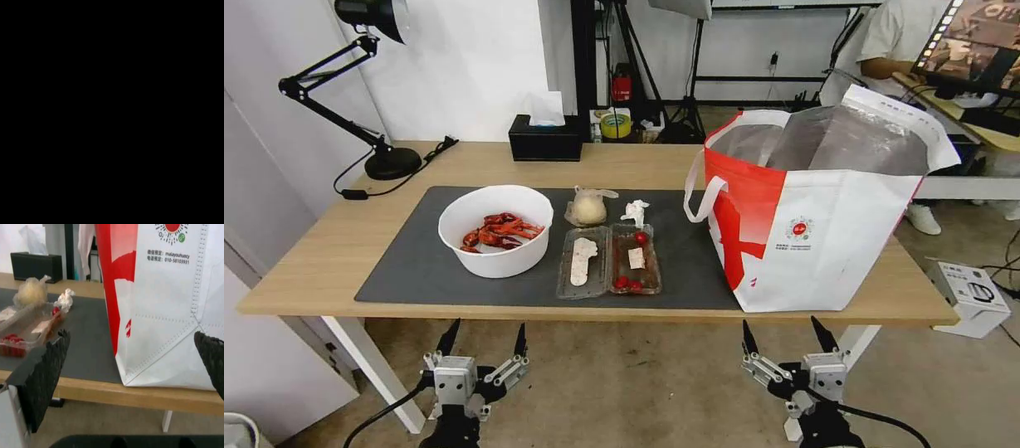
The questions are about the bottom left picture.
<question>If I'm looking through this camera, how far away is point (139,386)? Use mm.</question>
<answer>257 millimeters</answer>
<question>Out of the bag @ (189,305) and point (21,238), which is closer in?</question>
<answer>The bag @ (189,305)</answer>
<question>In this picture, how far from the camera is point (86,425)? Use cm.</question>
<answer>115.9 centimeters</answer>
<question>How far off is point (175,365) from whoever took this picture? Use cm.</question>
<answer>23.7 centimeters</answer>
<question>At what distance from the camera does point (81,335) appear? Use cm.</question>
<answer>39.5 centimeters</answer>
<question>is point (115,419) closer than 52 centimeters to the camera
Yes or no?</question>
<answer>No</answer>
